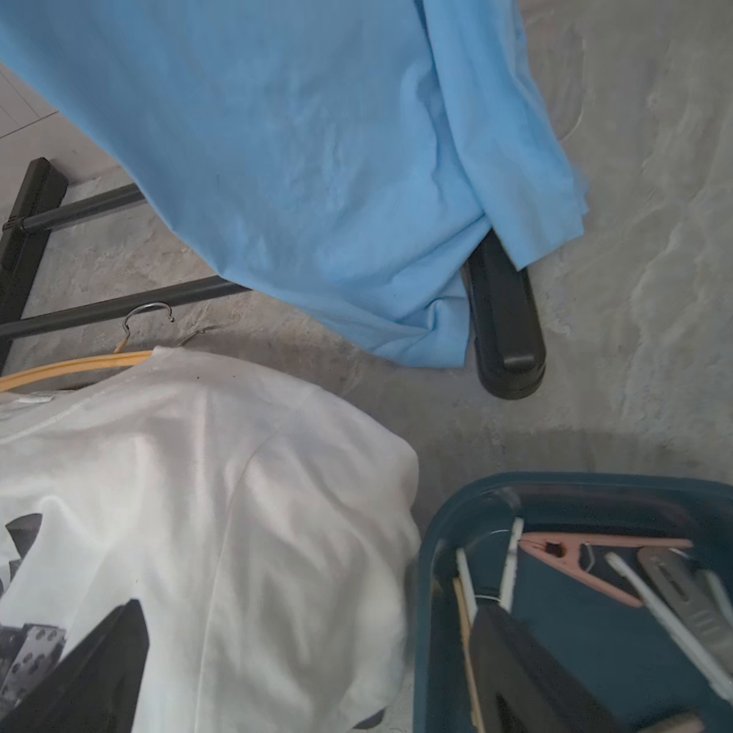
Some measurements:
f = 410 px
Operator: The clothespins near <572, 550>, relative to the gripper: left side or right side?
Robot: right
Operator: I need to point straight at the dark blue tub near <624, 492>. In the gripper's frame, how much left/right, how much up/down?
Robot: 14.9 centimeters to the right; 3.9 centimeters down
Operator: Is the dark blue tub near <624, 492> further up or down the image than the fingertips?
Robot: up
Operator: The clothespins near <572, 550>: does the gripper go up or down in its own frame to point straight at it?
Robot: down
